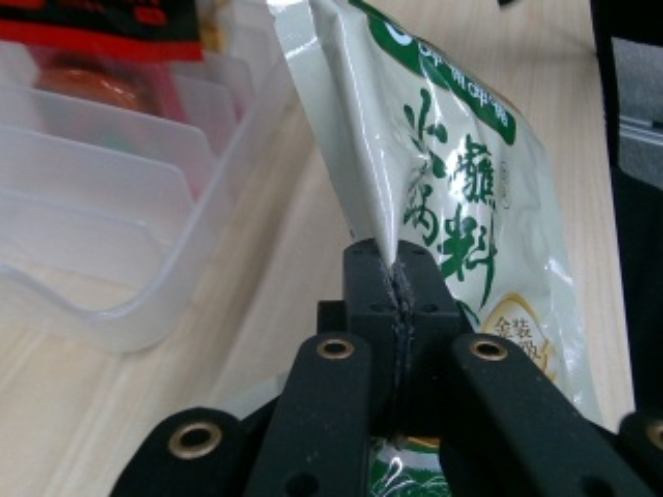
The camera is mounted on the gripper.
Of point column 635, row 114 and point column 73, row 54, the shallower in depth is point column 73, row 54.
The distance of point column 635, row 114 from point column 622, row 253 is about 141.2 cm.
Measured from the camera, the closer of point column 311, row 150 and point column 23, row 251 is point column 23, row 251.
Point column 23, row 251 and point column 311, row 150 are 15.9 cm apart.
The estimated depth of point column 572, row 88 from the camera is 32.1 cm.
